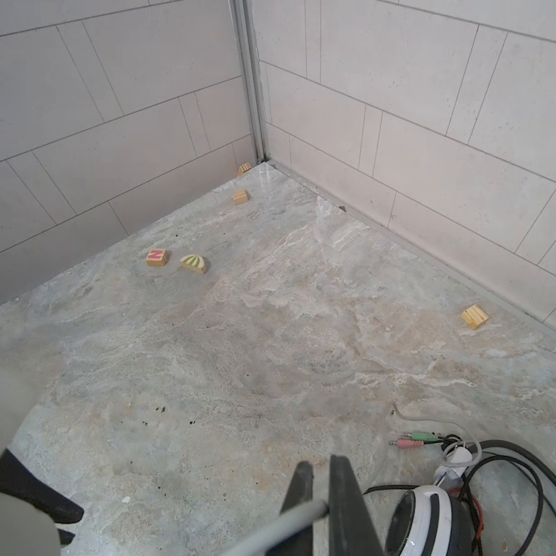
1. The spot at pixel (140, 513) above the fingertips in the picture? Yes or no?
No.
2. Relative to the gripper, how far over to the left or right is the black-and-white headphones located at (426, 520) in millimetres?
102mm right.
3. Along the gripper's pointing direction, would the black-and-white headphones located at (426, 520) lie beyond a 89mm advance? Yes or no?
Yes.
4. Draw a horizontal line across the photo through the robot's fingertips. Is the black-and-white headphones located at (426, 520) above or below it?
Below.
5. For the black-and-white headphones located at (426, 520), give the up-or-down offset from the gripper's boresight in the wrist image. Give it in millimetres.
219mm down.
